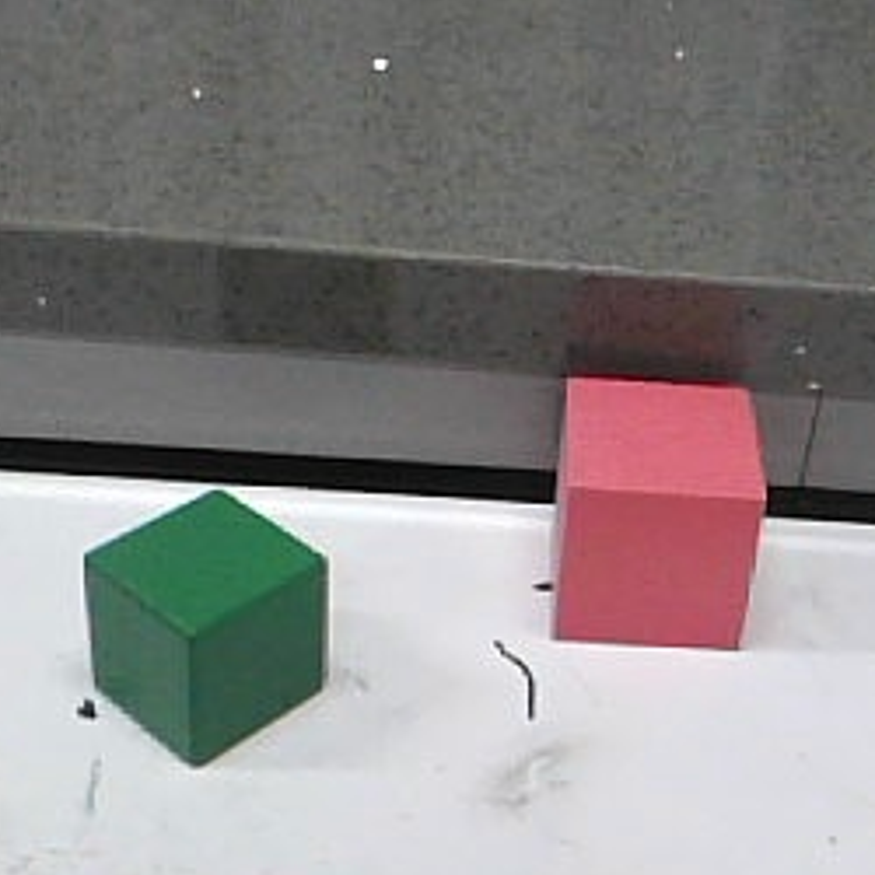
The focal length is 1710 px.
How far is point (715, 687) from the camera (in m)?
0.518
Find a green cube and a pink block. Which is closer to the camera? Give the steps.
Green cube: at (211, 603), depth ≈ 45.7 cm
Pink block: at (663, 477), depth ≈ 50.4 cm
Comparison: 45.7 < 50.4
Answer: green cube
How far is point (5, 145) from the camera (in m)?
0.573
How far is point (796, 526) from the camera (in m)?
0.589
